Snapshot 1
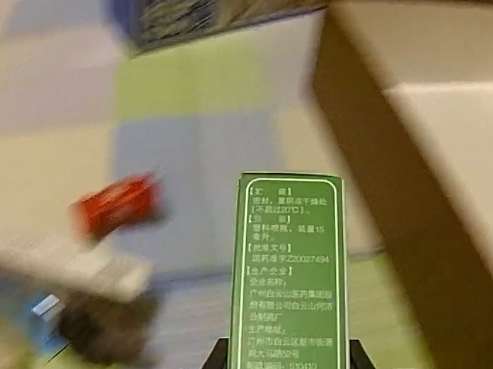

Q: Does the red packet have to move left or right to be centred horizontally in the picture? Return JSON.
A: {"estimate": "right"}
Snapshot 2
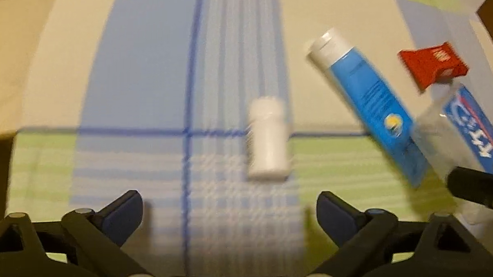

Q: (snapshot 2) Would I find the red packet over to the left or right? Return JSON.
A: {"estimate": "right"}
